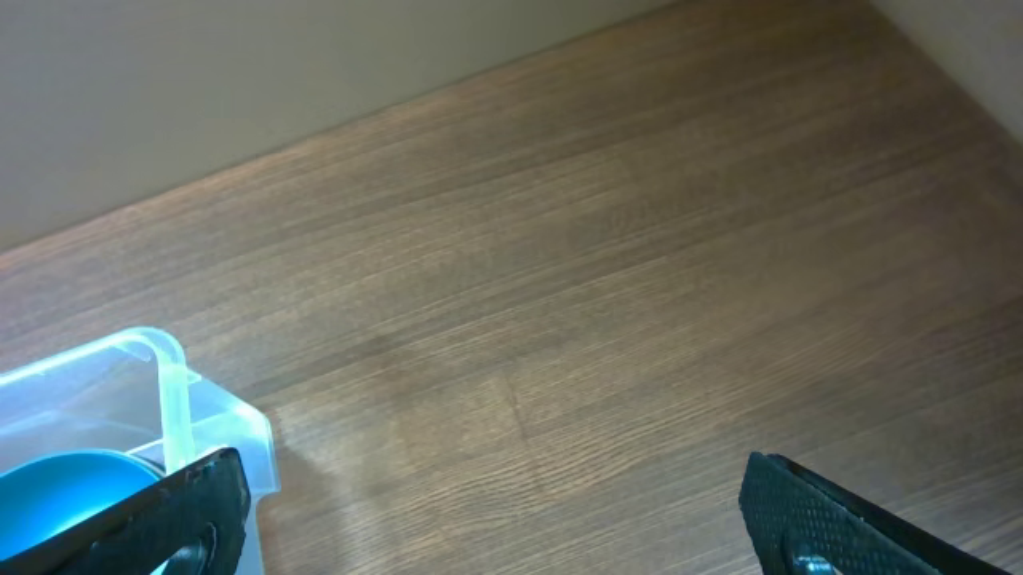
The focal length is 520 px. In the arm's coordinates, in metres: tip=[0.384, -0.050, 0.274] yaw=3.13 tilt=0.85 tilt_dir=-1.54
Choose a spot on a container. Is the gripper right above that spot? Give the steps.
Container: pixel (115, 396)
Going straight down, the gripper lands at: (528, 507)
Error right in the picture ≈ -0.253 m
Error up in the picture ≈ 0.059 m
Picture right, in the arm's axes = (cos(yaw), sin(yaw)) = (cos(3.13), sin(3.13)) = (-1.000, 0.012)
Picture up, in the arm's axes = (-sin(yaw), cos(yaw)) = (-0.012, -1.000)
Move = error right * picture right + error up * picture up = -0.253 * (-1.000, 0.012) + 0.059 * (-0.012, -1.000) = (0.252, -0.062) m
Goal = tip + move = (0.384, -0.050) + (0.252, -0.062) = (0.636, -0.112) m
Distance to move = sqrt(0.252^2 + (-0.062)^2) = 0.260 m
Lined up (within 0.02 m)? 0.260 >= 0.02, so no
